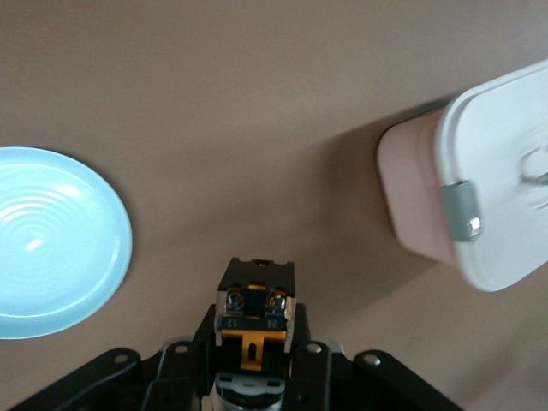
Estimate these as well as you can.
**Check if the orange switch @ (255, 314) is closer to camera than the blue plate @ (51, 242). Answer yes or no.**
yes

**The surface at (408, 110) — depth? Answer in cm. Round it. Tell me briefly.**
The estimated depth of the surface at (408, 110) from the camera is 51 centimetres.

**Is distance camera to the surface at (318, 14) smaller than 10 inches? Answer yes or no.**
no

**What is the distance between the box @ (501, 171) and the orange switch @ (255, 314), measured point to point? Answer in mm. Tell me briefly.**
Taking depth into account, the box @ (501, 171) and the orange switch @ (255, 314) are 368 millimetres apart.

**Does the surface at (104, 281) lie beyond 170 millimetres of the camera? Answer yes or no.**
yes

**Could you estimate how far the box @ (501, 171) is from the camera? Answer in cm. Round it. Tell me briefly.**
The camera is separated from the box @ (501, 171) by 37 centimetres.

